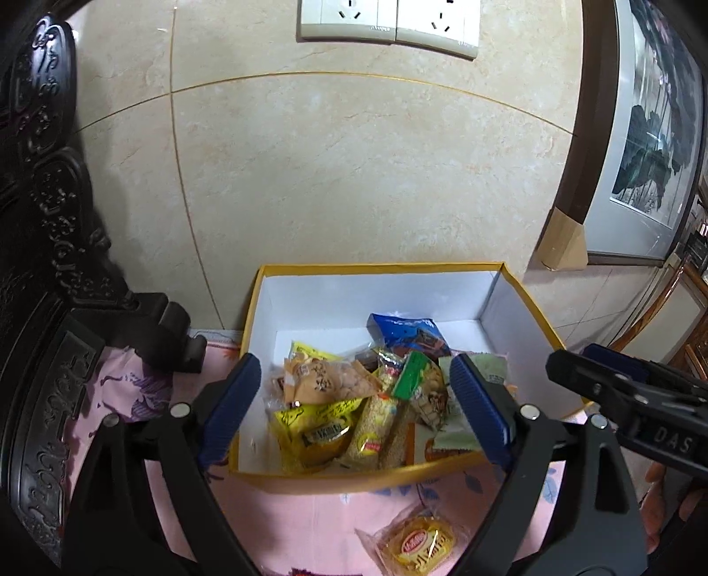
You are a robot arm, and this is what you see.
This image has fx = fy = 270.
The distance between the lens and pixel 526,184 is 0.281m.
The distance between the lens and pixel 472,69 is 0.192m.
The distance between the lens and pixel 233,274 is 0.320m.
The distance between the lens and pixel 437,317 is 0.392m.
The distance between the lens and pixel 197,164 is 0.228m.
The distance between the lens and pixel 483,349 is 0.367m.
